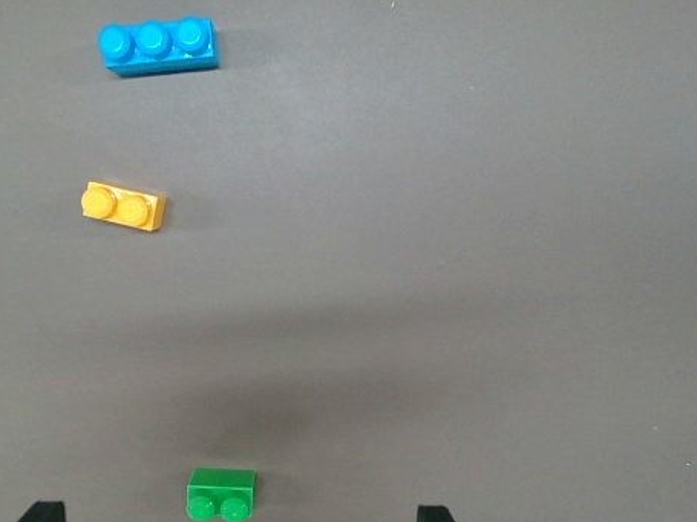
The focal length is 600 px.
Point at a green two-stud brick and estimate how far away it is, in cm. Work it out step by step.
Location: (222, 496)
Endpoints: (185, 494), (253, 497)
Size in the image = sqrt((253 - 185)**2 + (497 - 494)**2) = 68 px
Actual size ~ 6.4 cm
Distance from the camera = focal length * actual size / size in the image = 600 * 6.4 / 68 = 56.5 cm
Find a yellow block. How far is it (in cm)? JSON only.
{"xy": [124, 205], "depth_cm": 51.1}
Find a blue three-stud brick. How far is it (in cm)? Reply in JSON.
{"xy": [157, 46], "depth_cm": 48.5}
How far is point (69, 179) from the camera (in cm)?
55.2
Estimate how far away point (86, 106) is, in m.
0.541
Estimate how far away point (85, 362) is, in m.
0.581
